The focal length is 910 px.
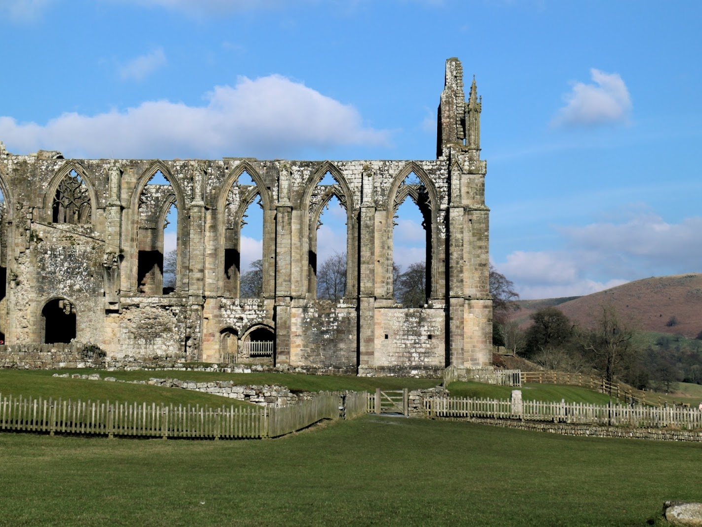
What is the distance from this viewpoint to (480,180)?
1933 inches

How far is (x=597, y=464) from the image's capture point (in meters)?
21.9

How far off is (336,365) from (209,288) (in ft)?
26.6

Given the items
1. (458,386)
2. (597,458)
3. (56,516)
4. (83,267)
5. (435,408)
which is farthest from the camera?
(83,267)

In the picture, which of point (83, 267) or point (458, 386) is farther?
point (83, 267)

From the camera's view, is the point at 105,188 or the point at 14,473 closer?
the point at 14,473

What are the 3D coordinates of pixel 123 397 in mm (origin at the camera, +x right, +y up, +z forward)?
(-6815, -4023, 27250)

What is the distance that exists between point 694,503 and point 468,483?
564 centimetres

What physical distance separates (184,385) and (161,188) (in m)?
23.1

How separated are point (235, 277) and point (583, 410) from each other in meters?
25.5

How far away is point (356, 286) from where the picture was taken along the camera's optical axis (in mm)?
49813

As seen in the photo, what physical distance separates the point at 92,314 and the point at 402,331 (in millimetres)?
16414

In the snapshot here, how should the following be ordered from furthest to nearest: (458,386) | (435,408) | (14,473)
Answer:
(458,386) > (435,408) > (14,473)

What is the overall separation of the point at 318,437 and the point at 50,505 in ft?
41.1

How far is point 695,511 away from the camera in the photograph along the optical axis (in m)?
12.0

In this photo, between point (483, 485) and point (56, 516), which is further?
point (483, 485)

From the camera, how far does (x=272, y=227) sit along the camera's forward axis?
1994 inches

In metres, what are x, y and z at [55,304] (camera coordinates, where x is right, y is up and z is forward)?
(-16.34, -2.26, 50.32)

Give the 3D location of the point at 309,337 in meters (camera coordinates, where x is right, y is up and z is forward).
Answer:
(-2.26, -4.01, 48.85)

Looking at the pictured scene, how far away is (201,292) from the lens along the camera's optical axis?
49144 millimetres

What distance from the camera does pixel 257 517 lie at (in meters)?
12.9

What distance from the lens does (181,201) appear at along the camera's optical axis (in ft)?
166

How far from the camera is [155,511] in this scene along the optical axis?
13180 mm
